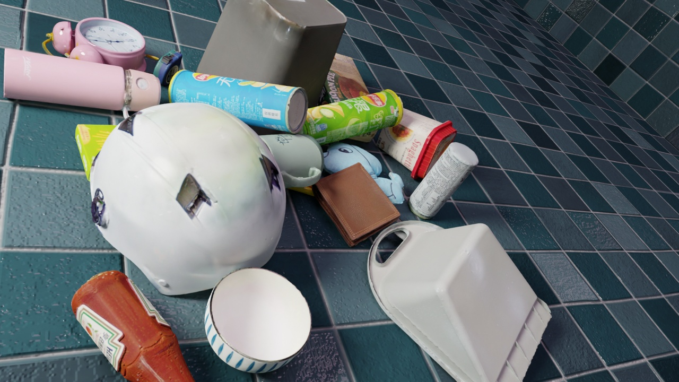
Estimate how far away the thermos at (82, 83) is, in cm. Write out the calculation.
Edges: (3, 73), (160, 97)
Physical size across the view ~ 22.8 cm
Size in pixels = sqrt((160 - 3)**2 + (97 - 73)**2) = 159 px
Focal length ~ 490 px
Distance = focal length * physical size / size in pixels = 490 * 22.8 / 159 = 70.3 cm
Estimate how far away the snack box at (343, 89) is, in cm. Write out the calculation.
Edges: (333, 59), (372, 139)
Physical size across the view ~ 18.8 cm
Size in pixels = sqrt((372 - 333)**2 + (139 - 59)**2) = 89 px
Distance = focal length * physical size / size in pixels = 490 * 18.8 / 89 = 103.5 cm
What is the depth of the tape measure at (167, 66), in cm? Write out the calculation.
Edges: (181, 53), (160, 83)
Physical size across the view ~ 6.2 cm
Size in pixels = sqrt((181 - 160)**2 + (83 - 53)**2) = 37 px
Distance = focal length * physical size / size in pixels = 490 * 6.2 / 37 = 82.1 cm
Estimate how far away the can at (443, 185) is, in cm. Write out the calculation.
Edges: (469, 147), (415, 215)
Physical size across the view ~ 15.4 cm
Size in pixels = sqrt((469 - 415)**2 + (215 - 147)**2) = 87 px
Distance = focal length * physical size / size in pixels = 490 * 15.4 / 87 = 86.7 cm
